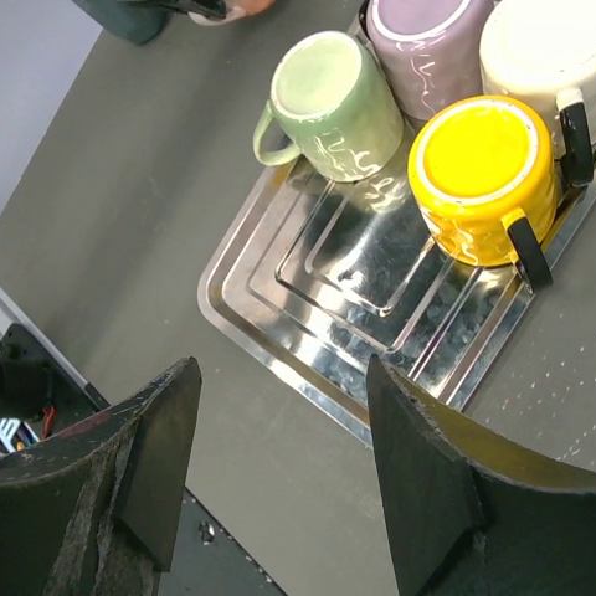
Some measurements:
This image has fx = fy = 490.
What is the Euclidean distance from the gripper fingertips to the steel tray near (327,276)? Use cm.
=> 27.0
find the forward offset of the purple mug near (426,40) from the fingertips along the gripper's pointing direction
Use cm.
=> 25.7
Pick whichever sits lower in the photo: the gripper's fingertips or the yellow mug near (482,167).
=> the gripper's fingertips
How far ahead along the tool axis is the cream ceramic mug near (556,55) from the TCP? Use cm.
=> 21.0
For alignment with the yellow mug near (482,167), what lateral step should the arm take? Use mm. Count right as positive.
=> +114
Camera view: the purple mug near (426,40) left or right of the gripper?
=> right
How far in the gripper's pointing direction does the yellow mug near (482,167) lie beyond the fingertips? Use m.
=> 0.163
